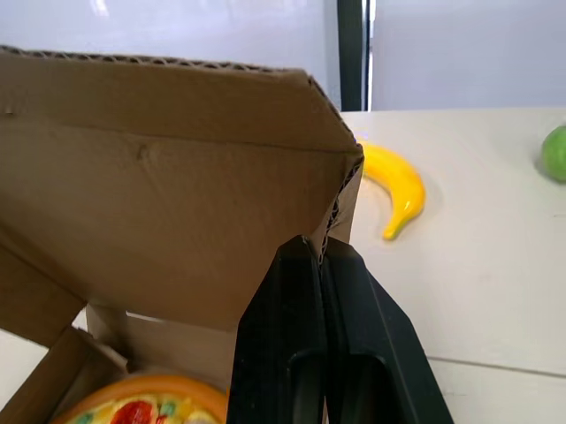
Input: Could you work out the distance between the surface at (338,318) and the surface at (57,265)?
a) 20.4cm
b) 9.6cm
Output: a) 20.4cm
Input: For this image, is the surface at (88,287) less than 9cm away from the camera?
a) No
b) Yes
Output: a) No
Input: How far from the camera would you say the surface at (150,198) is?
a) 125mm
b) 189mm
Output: a) 125mm
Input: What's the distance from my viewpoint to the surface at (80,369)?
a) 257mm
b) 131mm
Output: a) 257mm
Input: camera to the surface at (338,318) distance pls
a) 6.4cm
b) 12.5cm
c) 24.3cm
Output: a) 6.4cm
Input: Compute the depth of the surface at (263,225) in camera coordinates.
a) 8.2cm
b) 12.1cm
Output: b) 12.1cm
